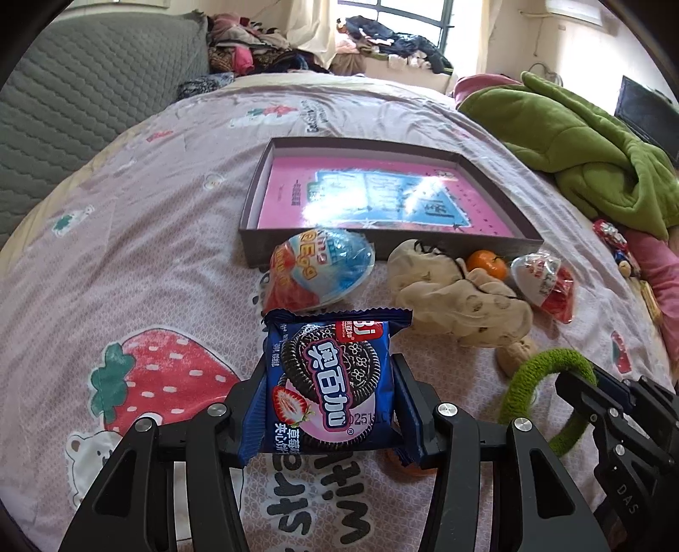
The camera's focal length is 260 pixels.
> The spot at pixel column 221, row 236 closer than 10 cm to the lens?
No
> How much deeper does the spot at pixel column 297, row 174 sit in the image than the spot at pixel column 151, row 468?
The depth gap between the spot at pixel column 151, row 468 and the farther spot at pixel column 297, row 174 is 25.5 cm.
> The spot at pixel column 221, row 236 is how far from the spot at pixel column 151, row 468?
The distance from the spot at pixel column 151, row 468 to the spot at pixel column 221, row 236 is 20.7 cm.
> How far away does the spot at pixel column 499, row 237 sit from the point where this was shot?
The estimated depth of the spot at pixel column 499, row 237 from the camera is 20.3 cm.
